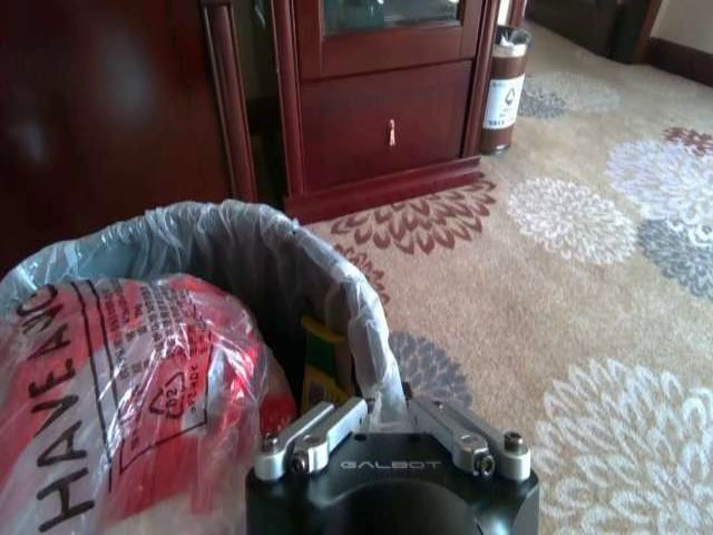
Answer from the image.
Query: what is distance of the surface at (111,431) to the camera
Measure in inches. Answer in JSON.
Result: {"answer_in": 5.6}
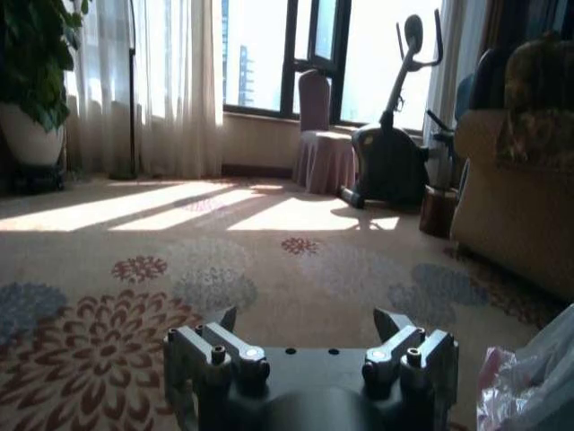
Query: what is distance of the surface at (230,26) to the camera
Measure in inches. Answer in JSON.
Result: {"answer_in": 113.1}
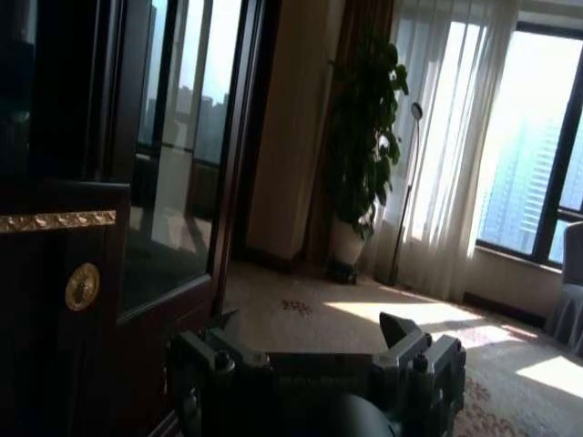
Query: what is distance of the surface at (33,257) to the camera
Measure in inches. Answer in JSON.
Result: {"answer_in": 11.6}
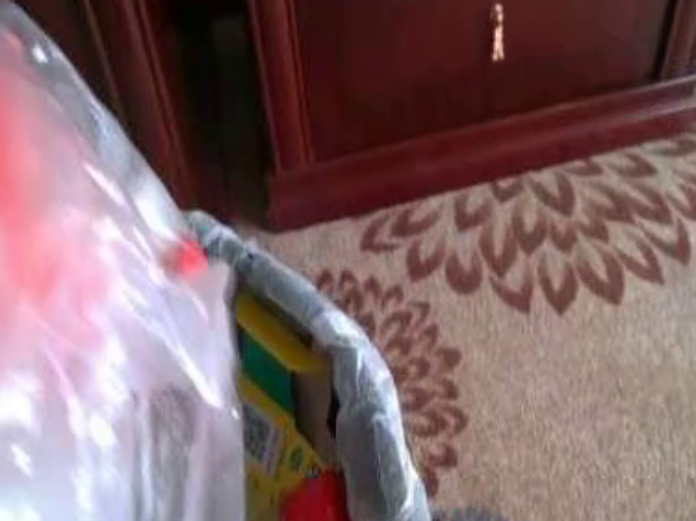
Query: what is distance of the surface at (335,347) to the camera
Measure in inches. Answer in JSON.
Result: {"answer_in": 7.6}
